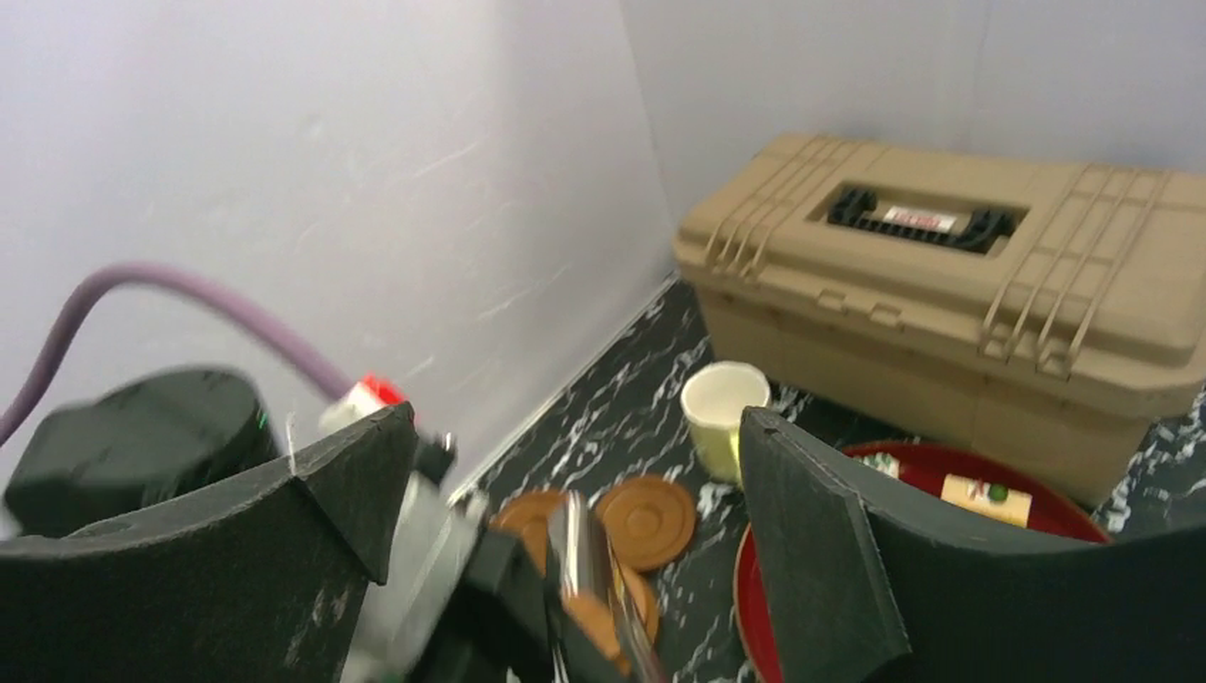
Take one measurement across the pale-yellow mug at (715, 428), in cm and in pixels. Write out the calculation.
Real span ≈ 11.2 cm
Edge pixels: (703, 466), (737, 362)
Span in pixels = √((737 - 703)² + (466 - 362)²) = 109 px
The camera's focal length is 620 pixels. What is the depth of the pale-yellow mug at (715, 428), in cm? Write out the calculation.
Depth = focal length × real span / span in pixels = 620 × 11.2 / 109 = 63.7 cm
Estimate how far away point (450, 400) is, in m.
0.755
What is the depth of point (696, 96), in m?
0.802
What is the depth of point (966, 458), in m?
0.569
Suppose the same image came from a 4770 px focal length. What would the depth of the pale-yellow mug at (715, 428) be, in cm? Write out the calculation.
Depth = focal length × real span / span in pixels = 4770 × 11.2 / 109 = 490.1 cm
